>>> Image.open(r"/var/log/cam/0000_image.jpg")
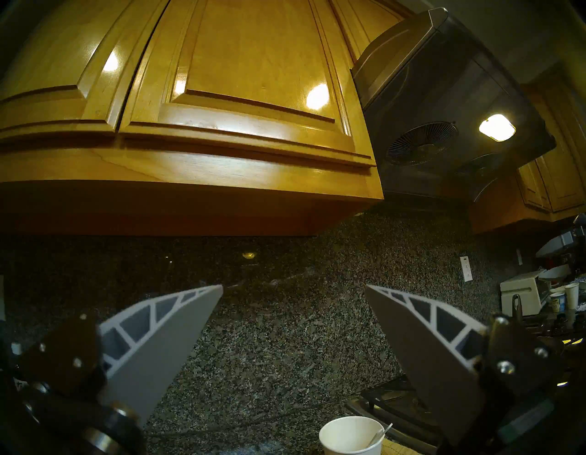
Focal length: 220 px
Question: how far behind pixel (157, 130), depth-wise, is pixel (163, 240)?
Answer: Around 9.2 inches deeper.

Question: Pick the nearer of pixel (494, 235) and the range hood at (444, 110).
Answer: The range hood at (444, 110), by the look of it.

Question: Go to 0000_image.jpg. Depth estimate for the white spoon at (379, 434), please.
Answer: Roughly 9.5 inches from the viewpoint.

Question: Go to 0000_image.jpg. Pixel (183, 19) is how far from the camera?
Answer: I'd say 12.9 inches.

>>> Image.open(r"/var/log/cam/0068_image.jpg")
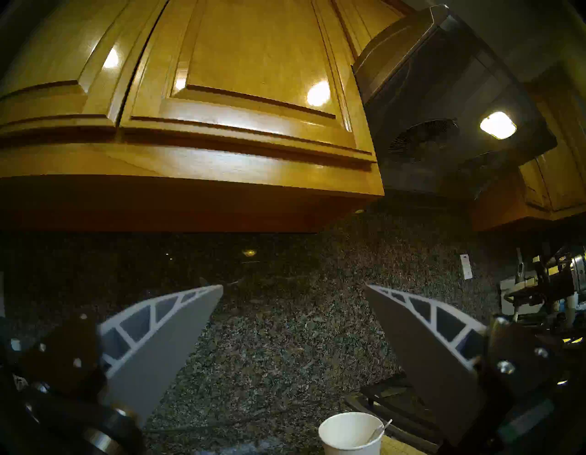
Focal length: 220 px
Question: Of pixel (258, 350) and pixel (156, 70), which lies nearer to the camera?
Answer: pixel (156, 70)

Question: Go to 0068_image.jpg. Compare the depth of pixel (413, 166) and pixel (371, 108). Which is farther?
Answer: Pixel (413, 166) is farther.

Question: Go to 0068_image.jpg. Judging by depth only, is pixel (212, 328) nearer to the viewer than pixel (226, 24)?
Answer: no

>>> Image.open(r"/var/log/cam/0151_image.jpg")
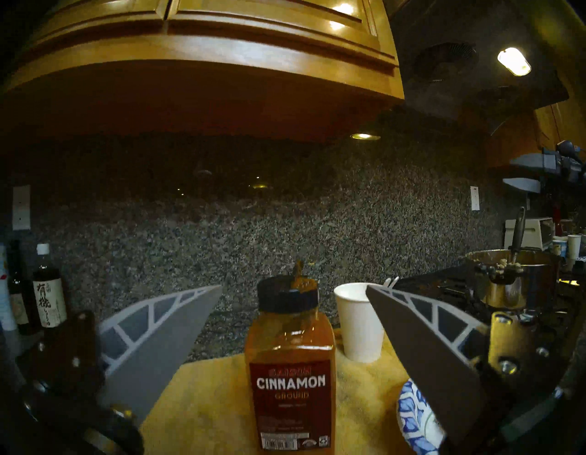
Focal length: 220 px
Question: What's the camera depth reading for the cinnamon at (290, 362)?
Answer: It's 6.4 inches away.

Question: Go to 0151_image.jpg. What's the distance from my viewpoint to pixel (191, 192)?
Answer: The depth is 20.9 inches.

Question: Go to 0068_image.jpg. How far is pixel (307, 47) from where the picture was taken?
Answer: 16.2 inches from the camera.

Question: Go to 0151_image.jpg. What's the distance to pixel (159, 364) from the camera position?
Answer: Its depth is about 2.7 inches.

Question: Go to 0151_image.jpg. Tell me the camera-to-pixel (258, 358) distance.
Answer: I'd say 6.4 inches.

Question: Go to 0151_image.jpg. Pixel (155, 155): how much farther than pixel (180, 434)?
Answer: by 12.2 inches

